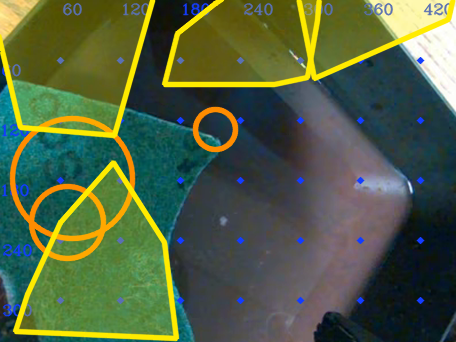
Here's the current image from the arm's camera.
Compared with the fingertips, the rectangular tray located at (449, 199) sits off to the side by 0.127 m right.
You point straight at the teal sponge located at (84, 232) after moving 0.027 m left and 0.015 m up.
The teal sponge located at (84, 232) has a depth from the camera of 0.111 m.
